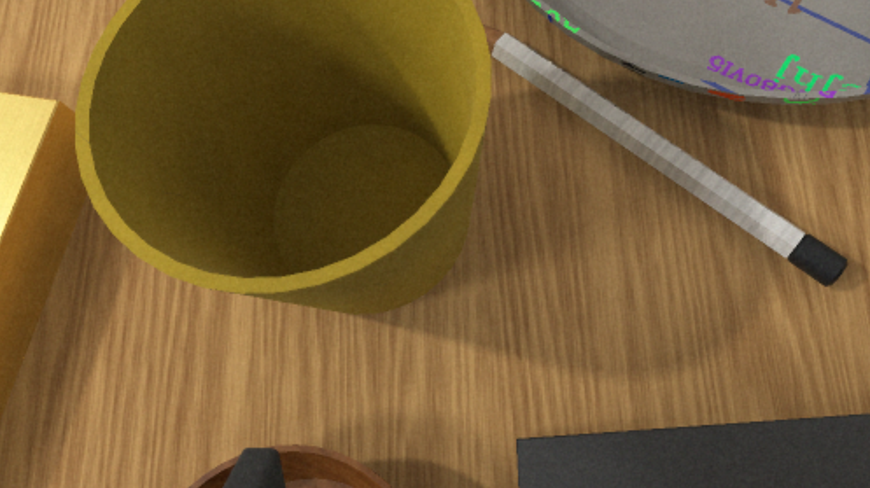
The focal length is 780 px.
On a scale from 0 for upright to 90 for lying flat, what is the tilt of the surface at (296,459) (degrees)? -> 15°
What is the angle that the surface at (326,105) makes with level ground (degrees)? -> 80°
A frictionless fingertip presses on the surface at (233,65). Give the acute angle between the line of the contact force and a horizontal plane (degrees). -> 10°
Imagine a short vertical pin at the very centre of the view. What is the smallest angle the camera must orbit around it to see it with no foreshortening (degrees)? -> 70°
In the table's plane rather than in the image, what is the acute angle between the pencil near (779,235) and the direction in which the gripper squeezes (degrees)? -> 39°
